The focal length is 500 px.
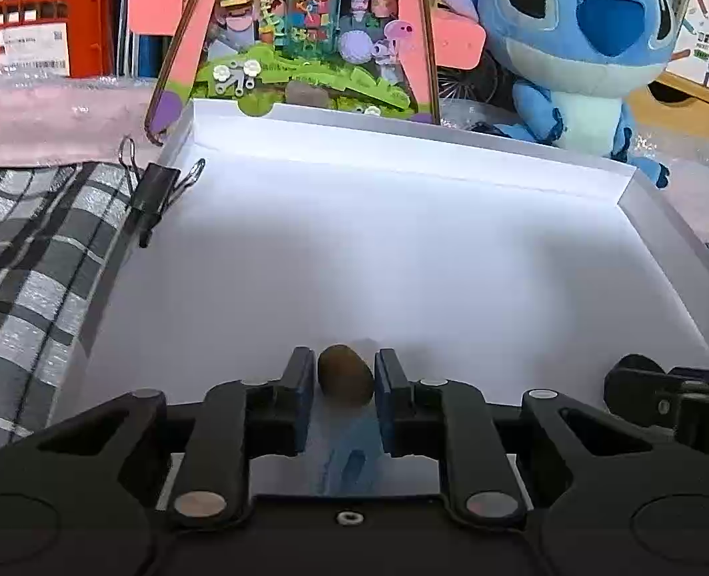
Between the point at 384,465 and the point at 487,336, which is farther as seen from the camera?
the point at 487,336

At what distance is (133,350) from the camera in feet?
0.539

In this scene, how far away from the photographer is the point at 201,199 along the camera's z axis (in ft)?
0.752

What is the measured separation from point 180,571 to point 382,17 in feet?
0.908

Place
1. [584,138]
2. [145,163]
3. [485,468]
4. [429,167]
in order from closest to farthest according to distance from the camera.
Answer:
[485,468] < [145,163] < [429,167] < [584,138]

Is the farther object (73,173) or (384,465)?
(73,173)

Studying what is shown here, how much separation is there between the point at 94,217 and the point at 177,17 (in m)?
0.146

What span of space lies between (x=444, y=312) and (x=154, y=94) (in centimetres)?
20.2

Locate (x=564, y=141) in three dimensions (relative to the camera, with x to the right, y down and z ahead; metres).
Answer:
(0.145, -0.098, 0.310)

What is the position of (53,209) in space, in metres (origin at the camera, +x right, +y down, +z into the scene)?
(-0.144, -0.035, 0.204)

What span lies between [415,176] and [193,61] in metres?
0.144

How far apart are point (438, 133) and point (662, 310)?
0.545 feet

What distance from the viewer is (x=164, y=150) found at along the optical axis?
0.703 ft

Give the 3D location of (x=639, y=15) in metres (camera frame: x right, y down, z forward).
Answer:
(0.176, -0.161, 0.233)

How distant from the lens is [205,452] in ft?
0.242

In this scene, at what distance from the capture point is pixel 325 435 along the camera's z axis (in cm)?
16.0

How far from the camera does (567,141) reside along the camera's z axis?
0.309 m

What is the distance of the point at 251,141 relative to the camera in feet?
0.865

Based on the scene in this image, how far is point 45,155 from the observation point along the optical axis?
0.238 meters

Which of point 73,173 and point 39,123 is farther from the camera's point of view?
point 39,123

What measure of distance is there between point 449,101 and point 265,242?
0.225m

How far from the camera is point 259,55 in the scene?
25.9 cm

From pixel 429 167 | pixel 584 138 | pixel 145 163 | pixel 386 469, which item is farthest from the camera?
pixel 584 138
